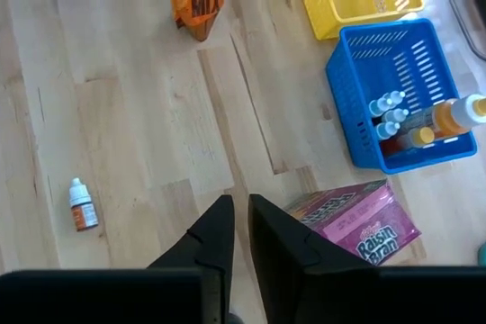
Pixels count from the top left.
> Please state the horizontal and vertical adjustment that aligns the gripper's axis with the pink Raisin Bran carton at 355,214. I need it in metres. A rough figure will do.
Adjust 0.08m to the right and 0.04m down.
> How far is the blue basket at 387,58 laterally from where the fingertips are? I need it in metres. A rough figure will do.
Just about 0.19m to the right.
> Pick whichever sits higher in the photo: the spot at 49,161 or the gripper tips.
The spot at 49,161 is higher in the photo.
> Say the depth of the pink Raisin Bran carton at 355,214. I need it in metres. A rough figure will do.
I'd estimate 0.18m.
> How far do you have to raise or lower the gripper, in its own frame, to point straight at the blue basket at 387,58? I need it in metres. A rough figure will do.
Move the gripper 0.05m up.
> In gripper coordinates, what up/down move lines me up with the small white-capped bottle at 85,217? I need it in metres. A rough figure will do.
You'd move 0.08m down.
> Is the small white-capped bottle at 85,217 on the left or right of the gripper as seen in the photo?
For the small white-capped bottle at 85,217, it's left.
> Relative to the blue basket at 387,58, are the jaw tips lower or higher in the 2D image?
In the 2D image, the jaw tips appear lower than the blue basket at 387,58.
